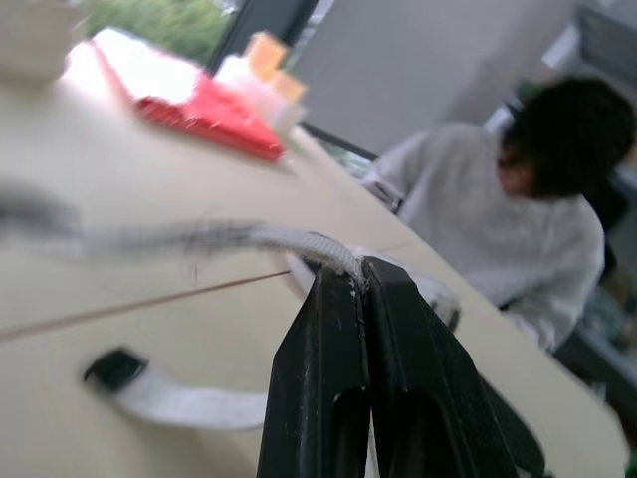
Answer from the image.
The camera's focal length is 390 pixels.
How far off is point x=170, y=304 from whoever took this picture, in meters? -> About 0.217 m
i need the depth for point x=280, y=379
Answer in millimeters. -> About 65 mm
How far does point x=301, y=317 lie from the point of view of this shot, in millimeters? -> About 74 mm
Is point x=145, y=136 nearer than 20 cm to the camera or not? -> No
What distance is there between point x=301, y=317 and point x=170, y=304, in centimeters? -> About 16.5 cm
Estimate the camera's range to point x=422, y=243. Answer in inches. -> About 30.3 in
